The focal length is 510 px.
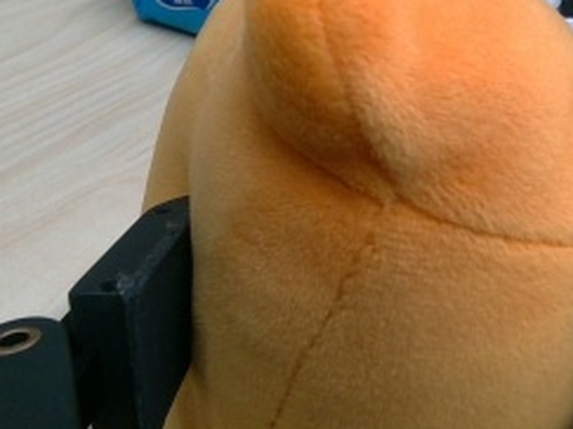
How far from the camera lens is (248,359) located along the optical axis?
0.238ft

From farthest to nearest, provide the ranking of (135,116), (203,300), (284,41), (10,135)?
(135,116) > (10,135) > (203,300) > (284,41)

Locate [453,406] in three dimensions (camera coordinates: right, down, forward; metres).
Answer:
(0.021, 0.024, 0.063)

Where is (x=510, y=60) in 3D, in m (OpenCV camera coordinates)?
(0.027, -0.019, 0.059)

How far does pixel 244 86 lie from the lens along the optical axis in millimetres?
68

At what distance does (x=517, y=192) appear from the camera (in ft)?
0.196

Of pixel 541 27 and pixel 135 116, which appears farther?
pixel 135 116

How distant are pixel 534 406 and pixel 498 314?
16mm

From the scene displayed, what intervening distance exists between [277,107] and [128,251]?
0.031m

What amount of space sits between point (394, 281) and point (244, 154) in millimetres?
25

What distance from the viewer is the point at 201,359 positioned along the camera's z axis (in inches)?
3.19

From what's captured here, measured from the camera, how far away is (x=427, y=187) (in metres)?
0.059

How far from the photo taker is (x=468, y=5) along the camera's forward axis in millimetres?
59

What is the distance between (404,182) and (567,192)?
2.2 centimetres

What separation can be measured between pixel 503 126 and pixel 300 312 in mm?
34

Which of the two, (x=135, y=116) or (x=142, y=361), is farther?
(x=135, y=116)

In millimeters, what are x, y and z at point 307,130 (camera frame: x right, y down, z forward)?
(3, -10, 60)

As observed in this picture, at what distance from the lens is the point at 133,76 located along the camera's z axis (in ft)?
0.868

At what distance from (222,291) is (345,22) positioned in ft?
0.132

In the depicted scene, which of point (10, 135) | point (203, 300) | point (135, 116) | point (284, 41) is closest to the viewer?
point (284, 41)

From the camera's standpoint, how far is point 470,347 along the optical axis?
6.1cm

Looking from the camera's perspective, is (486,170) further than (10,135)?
No

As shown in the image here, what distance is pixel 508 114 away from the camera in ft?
0.190
